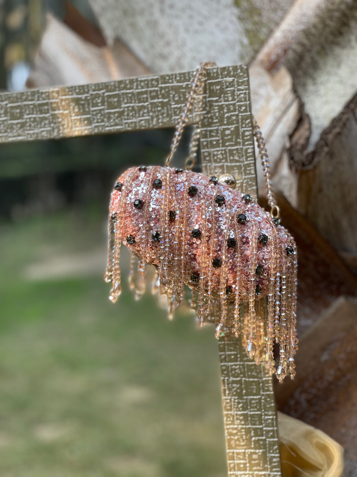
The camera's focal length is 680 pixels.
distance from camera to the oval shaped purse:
618mm
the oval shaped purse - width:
175mm
